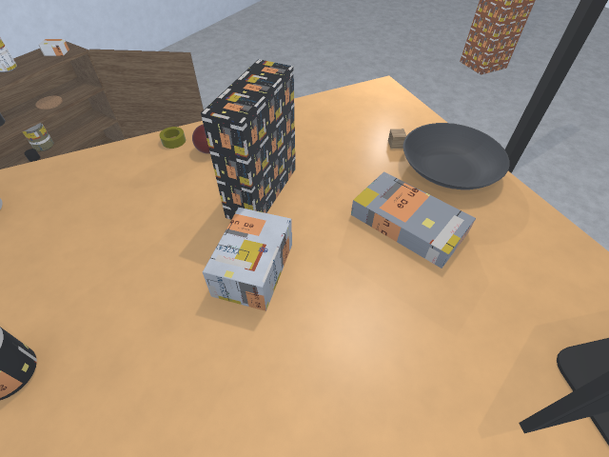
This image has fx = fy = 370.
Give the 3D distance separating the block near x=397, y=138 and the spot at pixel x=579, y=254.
approximately 36.4 cm
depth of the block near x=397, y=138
approximately 73.4 cm
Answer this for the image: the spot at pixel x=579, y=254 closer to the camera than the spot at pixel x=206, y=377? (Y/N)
N
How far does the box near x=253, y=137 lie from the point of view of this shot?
approximately 50.2 cm
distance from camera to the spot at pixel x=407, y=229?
approximately 56.3 cm
